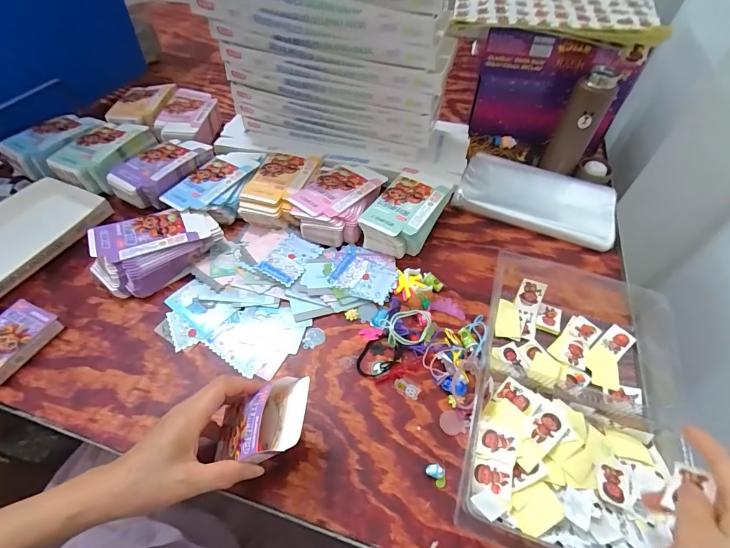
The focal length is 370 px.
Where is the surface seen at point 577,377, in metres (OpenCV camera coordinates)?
(0.259, 0.126, 0.450)

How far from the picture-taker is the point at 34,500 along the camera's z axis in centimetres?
30.2

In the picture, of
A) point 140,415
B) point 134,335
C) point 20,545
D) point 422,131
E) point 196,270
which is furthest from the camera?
point 422,131

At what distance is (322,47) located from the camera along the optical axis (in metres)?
0.51

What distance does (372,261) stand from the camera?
0.54 meters

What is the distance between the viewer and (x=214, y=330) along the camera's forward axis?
0.47 metres

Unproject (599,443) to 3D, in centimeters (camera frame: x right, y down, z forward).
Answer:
(24.0, 17.4, 37.8)

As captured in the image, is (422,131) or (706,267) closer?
(422,131)

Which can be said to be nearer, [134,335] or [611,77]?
[134,335]

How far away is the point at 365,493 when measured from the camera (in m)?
0.37

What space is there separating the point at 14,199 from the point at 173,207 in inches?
11.04

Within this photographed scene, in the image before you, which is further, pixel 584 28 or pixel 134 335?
pixel 584 28

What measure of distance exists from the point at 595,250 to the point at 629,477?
33.0 cm

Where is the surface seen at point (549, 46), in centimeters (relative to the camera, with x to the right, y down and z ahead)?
(30.2, -37.2, 60.3)

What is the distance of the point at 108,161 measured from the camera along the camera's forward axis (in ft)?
1.95

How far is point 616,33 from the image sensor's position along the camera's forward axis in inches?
21.00

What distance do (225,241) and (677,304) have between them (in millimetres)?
1046

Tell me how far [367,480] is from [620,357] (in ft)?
1.14

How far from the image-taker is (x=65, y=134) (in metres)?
0.64

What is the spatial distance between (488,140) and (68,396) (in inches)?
30.71

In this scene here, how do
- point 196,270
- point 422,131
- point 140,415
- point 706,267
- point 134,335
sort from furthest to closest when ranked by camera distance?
point 706,267
point 422,131
point 196,270
point 134,335
point 140,415

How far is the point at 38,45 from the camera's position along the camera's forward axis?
0.68 m

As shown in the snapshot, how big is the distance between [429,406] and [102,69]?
966 mm
